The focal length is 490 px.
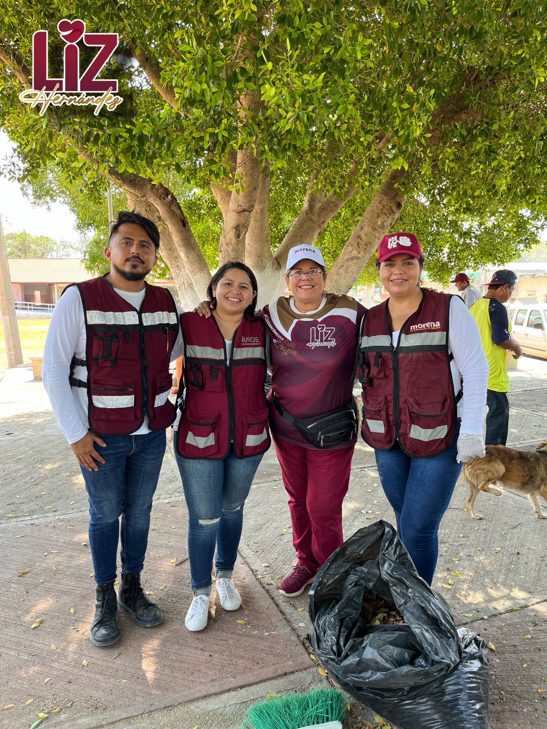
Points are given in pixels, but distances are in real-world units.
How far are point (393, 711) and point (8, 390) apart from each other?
12.1 m

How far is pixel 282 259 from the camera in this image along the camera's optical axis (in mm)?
6633

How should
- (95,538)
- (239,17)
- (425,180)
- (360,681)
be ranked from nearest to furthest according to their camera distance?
(360,681), (95,538), (239,17), (425,180)

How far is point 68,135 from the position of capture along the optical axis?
16.1ft

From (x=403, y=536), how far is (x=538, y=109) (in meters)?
5.93

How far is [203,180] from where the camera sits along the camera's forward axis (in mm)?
6910

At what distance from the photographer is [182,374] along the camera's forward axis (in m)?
2.87

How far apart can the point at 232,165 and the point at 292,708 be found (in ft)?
15.9

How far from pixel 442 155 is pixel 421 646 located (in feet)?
17.5

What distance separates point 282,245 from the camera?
6.71 m

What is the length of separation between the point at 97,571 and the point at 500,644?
2.33 meters

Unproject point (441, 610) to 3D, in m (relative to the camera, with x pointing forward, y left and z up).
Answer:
(2.16, -0.74, -1.08)

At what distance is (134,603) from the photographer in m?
3.03

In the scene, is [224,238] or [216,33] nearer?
[216,33]

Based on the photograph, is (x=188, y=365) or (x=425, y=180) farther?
(x=425, y=180)

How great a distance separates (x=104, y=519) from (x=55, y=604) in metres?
0.85

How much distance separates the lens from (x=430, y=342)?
8.21 feet

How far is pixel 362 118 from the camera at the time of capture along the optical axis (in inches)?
223

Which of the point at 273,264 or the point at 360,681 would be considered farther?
the point at 273,264

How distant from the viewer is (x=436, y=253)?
11656mm

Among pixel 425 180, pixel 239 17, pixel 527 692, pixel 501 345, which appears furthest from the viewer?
pixel 425 180

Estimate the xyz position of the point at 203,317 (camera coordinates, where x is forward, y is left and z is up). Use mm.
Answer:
(2840, 405, 272)

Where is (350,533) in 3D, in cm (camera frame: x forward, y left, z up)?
(414, -65, -142)
